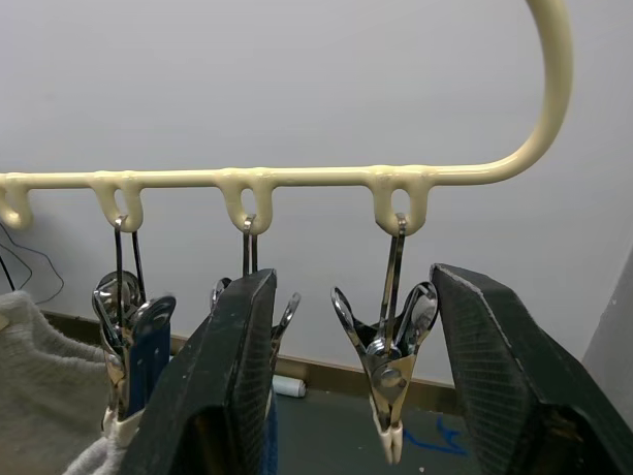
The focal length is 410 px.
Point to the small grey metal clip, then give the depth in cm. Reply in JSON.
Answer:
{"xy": [390, 372], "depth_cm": 11.1}

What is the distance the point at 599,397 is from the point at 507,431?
0.015m

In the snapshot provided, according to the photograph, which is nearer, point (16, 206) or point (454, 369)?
point (454, 369)

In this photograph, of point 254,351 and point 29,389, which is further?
point 29,389

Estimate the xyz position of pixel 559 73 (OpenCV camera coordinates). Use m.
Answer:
(0.053, -0.036, 0.087)

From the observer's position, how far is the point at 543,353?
0.065 metres

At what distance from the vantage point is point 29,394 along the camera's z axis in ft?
0.577

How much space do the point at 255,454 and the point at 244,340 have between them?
0.021m

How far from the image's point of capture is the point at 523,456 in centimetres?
6.3

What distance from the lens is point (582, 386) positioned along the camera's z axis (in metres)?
0.061

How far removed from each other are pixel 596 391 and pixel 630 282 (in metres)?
0.866

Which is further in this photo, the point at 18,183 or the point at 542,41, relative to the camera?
the point at 18,183

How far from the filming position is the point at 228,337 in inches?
2.76

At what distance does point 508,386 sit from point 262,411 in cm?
4.4

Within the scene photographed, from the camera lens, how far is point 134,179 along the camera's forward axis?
0.152 meters

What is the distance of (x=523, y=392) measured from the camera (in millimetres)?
62

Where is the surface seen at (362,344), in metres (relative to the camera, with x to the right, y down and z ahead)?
(0.014, 0.032, 0.120)

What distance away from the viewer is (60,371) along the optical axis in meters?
0.173
